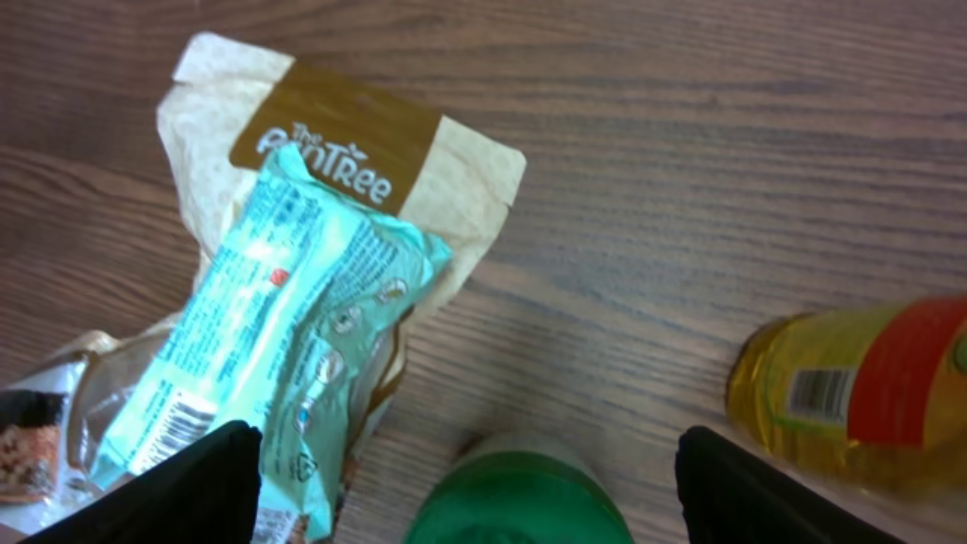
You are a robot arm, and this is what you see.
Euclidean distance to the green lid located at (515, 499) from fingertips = 3.2 cm
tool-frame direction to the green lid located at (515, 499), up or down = down
